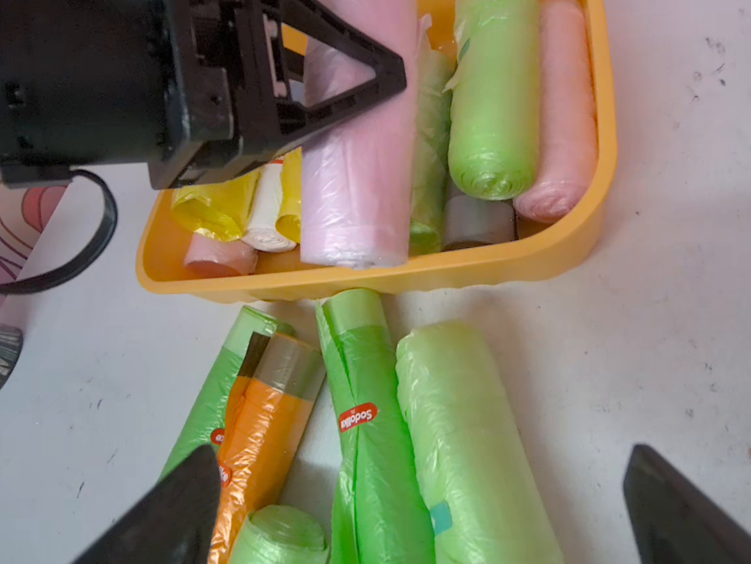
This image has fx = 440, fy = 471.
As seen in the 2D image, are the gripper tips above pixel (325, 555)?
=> yep
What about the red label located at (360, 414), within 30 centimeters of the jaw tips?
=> yep
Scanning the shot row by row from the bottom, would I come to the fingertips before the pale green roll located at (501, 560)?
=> nope
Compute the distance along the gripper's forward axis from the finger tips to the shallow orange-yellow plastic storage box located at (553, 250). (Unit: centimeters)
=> 11.7 centimeters
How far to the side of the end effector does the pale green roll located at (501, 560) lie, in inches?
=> right: 1.3 inches
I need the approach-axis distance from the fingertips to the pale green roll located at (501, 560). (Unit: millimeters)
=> 41 millimeters
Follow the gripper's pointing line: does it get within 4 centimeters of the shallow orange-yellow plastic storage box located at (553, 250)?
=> nope
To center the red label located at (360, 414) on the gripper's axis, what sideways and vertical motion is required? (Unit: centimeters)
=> left: 3.4 centimeters / down: 10.7 centimeters
